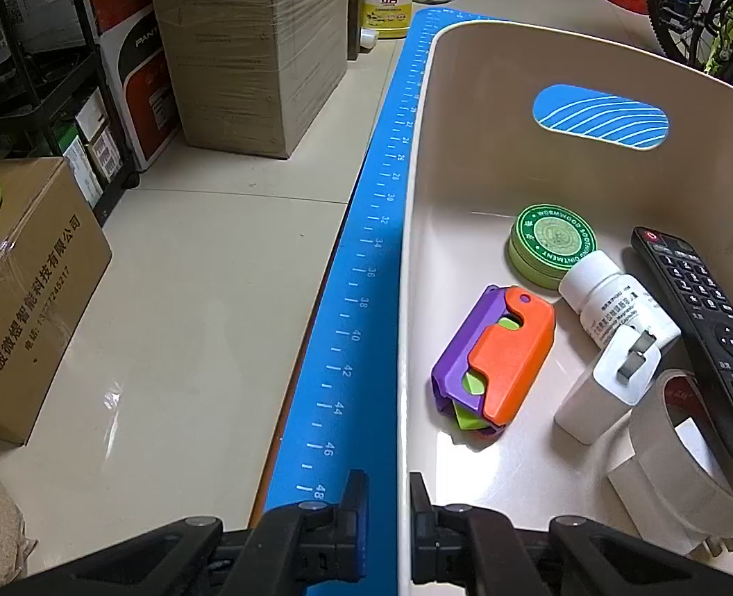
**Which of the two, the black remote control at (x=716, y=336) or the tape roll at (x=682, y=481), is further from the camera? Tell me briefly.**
Farther: the black remote control

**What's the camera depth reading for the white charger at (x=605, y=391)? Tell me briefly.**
Roughly 0.185 m from the viewpoint.

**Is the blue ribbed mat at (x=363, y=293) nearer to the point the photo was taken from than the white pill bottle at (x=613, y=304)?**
No

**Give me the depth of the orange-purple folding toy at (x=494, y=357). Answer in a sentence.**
I'd say 0.218 m.

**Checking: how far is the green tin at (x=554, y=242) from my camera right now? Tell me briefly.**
Approximately 0.262 m.

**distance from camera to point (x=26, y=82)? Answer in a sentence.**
It's roughly 0.645 m from the lens.

